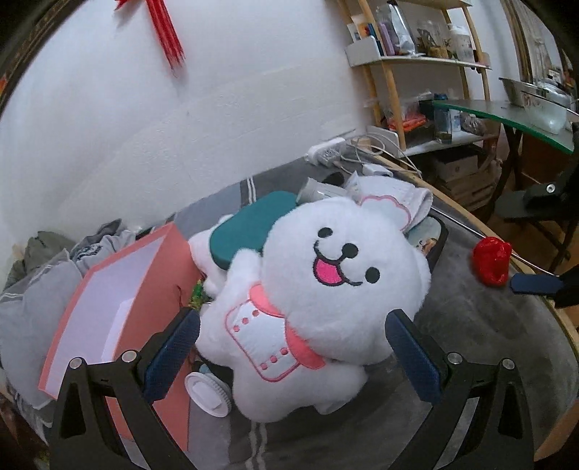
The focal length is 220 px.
Q: distance between pixel (224,383) and pixel (250,431) in cm? Answer: 7.8 cm
From pixel (194,297), how far is pixel (292,414) in cm? Answer: 24.6 cm
At what distance from the camera does pixel (250,431) appear in cm? Answer: 19.2 cm
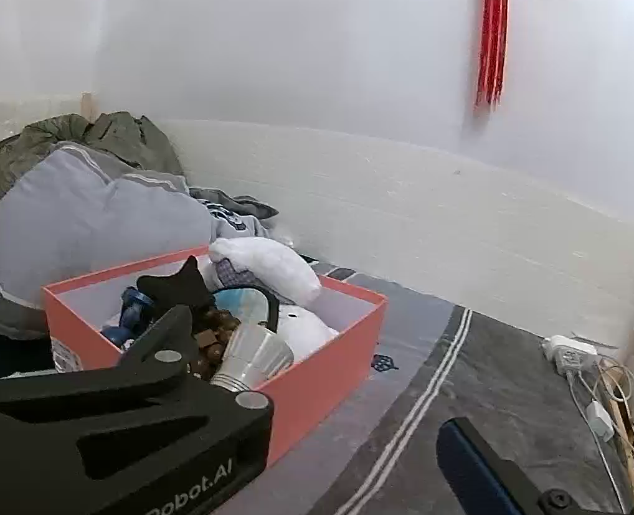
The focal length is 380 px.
Q: distance between pixel (194,173) and pixel (552,56) in cm? Answer: 108.8 cm
From pixel (423,104), how far is pixel (370,415) in cm? Answer: 72.3 cm
At what distance from the camera does pixel (423,104) appear in cm? Answer: 86.4 cm
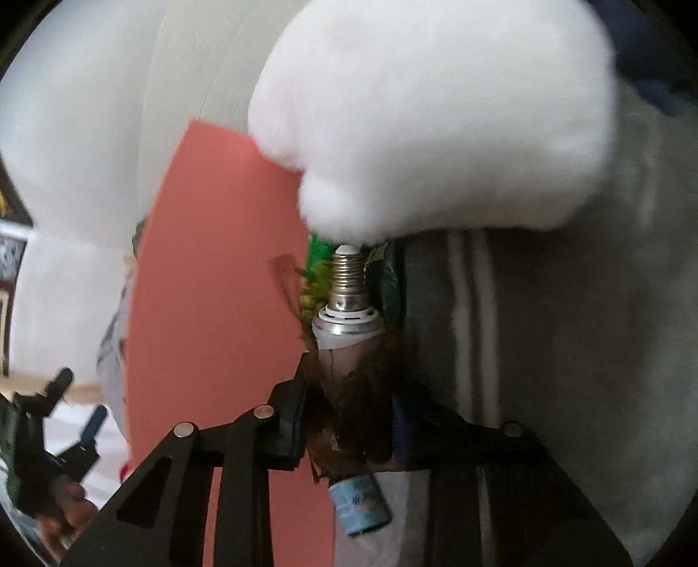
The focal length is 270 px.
Q: distance between pixel (540,478) and pixel (156,361) in cm? Answer: 16.6 cm
From pixel (346,329), how far is pixel (176,365) in cm? Answer: 9.8 cm
At what distance from the camera does pixel (156,361) appear in cm? Answer: 11.3 cm
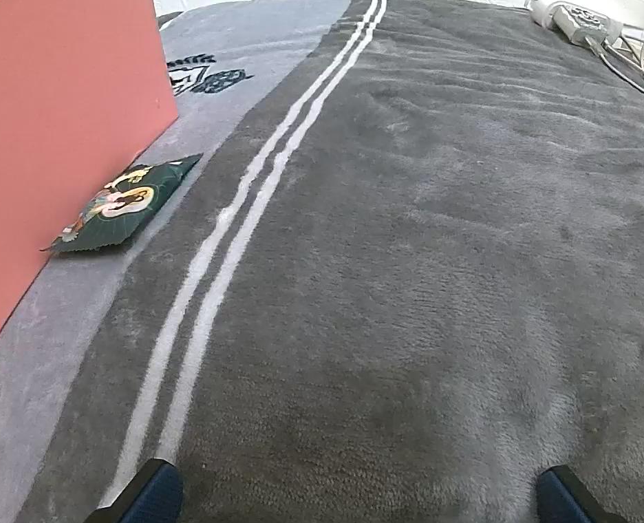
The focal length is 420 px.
Q: distance between pixel (353,418) and pixel (289,327) in cm? Answer: 3.6 cm
From pixel (433,252), how far is pixel (277,66) in cm? Answer: 23.6 cm
At what distance from the camera does pixel (289,327) appear in cm? Answer: 12.9 cm
